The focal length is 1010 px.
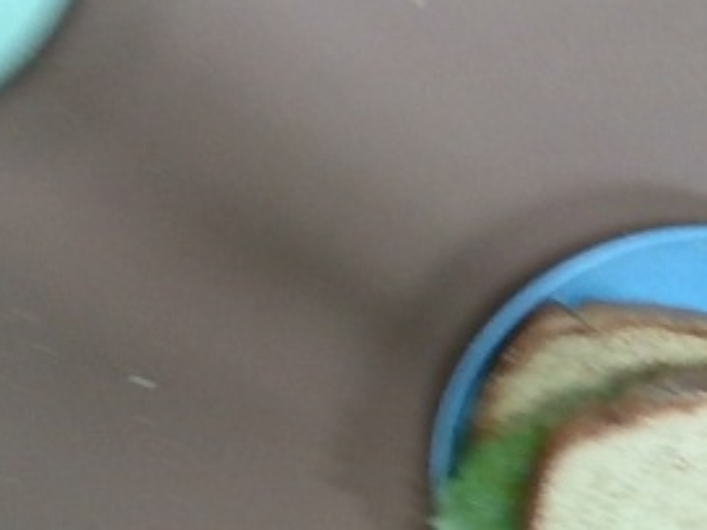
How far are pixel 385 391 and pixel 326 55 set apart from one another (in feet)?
0.472

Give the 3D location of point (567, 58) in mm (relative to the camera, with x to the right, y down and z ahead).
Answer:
(81, -79, 379)

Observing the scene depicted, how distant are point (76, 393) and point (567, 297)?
0.202 m

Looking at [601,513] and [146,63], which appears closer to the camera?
[146,63]

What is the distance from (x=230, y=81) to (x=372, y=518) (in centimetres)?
20.3

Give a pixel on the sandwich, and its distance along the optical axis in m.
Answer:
(700,474), 0.394 m

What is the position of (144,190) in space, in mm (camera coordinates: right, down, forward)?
(-80, -28, 382)

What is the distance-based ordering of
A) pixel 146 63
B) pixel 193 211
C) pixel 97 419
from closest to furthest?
pixel 146 63
pixel 193 211
pixel 97 419

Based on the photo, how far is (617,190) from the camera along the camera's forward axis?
0.401 metres

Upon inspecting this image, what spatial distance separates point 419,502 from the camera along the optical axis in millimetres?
449

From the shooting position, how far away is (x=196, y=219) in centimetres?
38.8

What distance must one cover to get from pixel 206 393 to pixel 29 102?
137 millimetres

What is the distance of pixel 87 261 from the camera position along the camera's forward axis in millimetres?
391

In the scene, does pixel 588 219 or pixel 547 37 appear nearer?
pixel 547 37

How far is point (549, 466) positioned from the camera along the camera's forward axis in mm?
389

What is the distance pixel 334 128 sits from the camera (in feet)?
1.247

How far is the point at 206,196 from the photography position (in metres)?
0.385

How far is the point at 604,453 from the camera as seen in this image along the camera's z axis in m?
0.386
